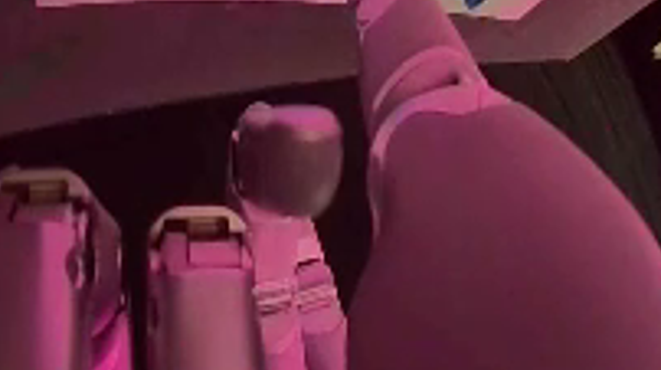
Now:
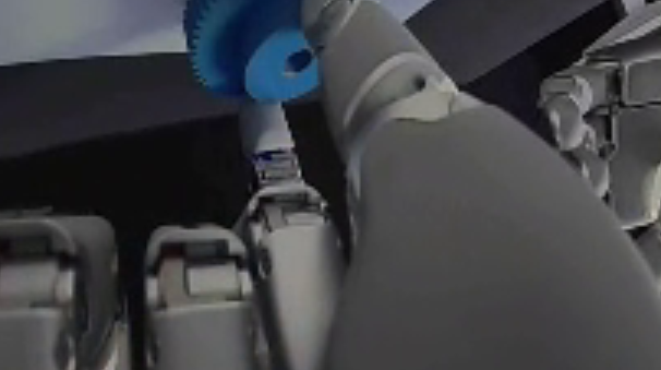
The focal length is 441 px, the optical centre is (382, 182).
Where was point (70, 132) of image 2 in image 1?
[329, 73]
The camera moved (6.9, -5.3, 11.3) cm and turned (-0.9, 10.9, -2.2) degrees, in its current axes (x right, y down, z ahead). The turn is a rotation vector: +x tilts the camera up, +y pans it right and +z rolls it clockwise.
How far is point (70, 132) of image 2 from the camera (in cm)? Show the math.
In image 1: (329, 73)
Lens distortion: too large to triangulate
Estimated depth ~ 20.3 cm
